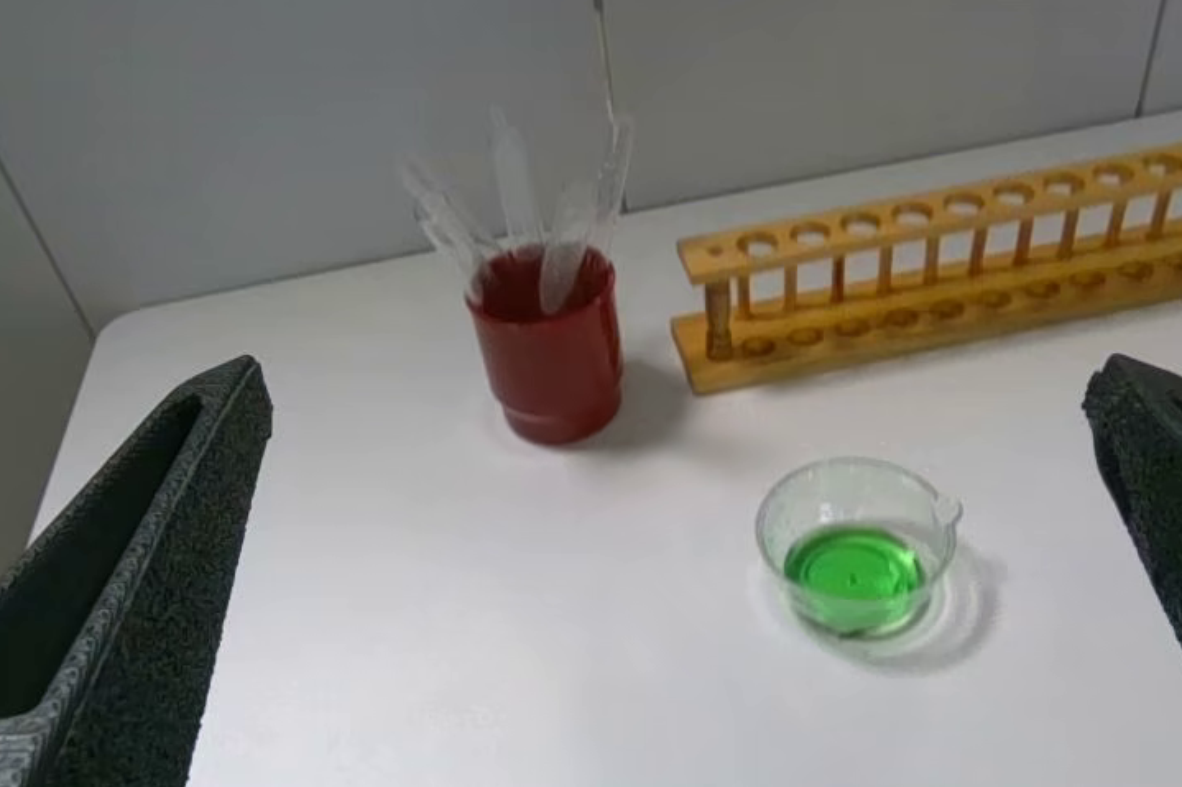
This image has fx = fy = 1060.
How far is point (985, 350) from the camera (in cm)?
60.4
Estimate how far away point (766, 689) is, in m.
0.46
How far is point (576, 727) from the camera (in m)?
0.46
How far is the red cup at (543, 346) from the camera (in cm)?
58.0
